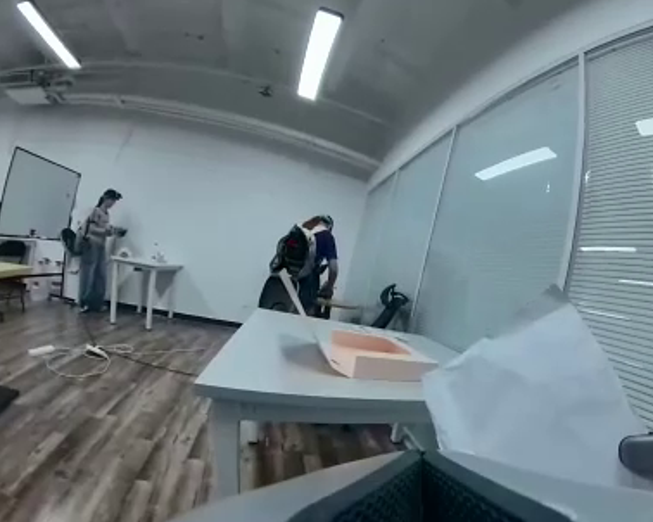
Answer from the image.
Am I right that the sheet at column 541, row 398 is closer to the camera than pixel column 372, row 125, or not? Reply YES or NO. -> YES.
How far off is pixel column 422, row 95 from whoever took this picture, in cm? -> 294.0 cm.
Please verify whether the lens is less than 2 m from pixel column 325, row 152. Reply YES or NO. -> NO.
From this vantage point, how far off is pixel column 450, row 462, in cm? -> Around 6.6 cm.
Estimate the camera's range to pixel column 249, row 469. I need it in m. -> Close to 1.042 m.
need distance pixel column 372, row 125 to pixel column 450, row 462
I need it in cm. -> Looks like 441.7 cm.
